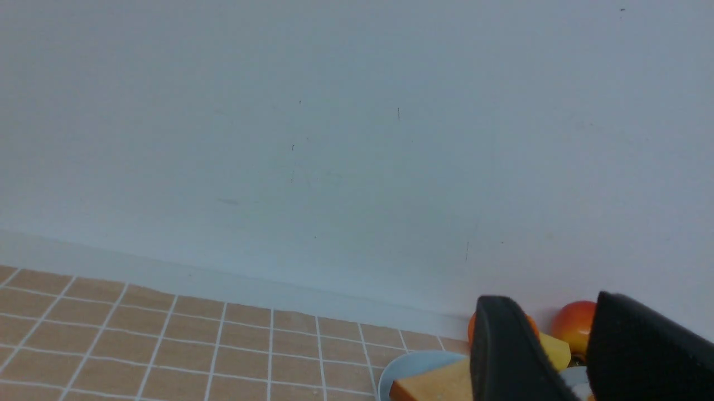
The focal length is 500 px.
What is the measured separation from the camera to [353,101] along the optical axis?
0.52 metres

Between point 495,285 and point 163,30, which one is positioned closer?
point 163,30

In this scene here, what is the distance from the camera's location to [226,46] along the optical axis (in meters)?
0.49

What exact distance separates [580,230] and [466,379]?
26.9 cm

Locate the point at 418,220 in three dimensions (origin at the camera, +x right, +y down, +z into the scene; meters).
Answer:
(0.066, 0.015, 0.581)

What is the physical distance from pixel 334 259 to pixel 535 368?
19.68 inches

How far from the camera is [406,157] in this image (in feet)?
1.81

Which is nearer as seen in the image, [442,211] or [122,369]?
[122,369]

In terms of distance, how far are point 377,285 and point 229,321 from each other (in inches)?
7.14

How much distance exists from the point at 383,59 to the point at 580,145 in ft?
0.81

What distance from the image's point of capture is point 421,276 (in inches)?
23.92

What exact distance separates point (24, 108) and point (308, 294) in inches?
13.52

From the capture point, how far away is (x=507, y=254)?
615mm

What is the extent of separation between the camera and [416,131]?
544 mm

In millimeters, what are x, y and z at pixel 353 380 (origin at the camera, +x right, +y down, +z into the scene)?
(-7, 163, 474)

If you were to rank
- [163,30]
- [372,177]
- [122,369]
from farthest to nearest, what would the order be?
[372,177] → [163,30] → [122,369]

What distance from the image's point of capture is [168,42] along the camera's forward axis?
18.91 inches

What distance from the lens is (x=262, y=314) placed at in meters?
0.53

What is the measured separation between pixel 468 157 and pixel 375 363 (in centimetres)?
24.5

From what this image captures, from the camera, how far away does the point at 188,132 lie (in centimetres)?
51.1

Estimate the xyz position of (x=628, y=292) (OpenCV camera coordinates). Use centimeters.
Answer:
(35.0, 11.2, 66.1)

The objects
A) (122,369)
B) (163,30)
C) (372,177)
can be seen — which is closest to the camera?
(122,369)
